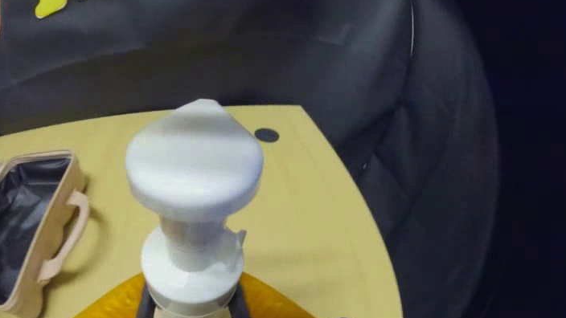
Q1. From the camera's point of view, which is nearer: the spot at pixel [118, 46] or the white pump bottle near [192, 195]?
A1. The white pump bottle near [192, 195]

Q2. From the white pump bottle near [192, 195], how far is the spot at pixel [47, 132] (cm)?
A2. 77.7 cm

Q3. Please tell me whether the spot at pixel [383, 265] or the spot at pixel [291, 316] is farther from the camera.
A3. The spot at pixel [383, 265]

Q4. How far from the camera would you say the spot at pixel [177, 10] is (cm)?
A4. 48.9 cm

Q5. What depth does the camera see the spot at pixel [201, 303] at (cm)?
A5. 8.9 cm

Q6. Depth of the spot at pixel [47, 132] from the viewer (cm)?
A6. 51.7 cm

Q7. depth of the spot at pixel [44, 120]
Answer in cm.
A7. 54.0 cm

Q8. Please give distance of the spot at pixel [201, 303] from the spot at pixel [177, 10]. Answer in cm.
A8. 63.8 cm

